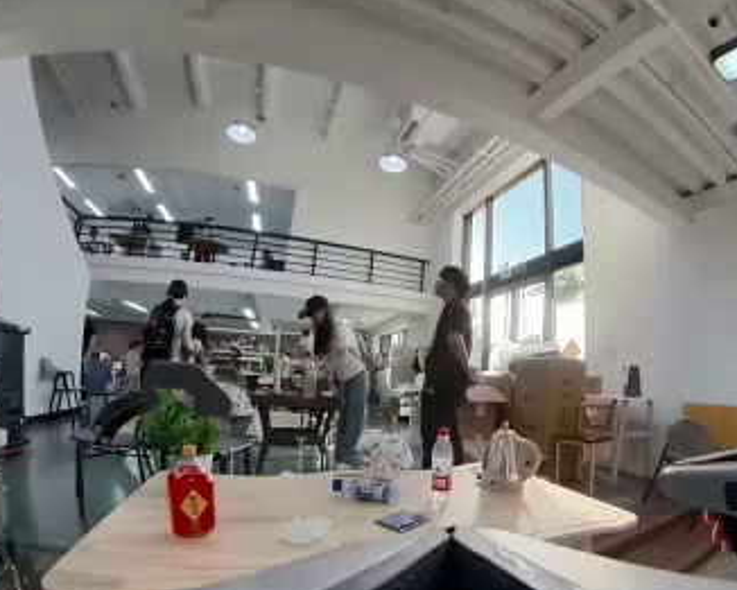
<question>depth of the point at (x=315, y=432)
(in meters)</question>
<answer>Estimated at 2.457 m.</answer>
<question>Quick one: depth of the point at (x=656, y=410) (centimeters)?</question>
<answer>Its depth is about 228.2 cm.</answer>
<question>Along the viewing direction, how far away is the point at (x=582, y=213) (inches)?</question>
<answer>It's about 146.4 in away.</answer>
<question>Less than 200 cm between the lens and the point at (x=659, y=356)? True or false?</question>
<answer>false</answer>
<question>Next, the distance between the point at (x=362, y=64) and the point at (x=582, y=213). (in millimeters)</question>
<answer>Just about 3336 mm.</answer>
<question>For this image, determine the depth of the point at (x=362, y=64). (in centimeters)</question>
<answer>165.8 cm or so.</answer>
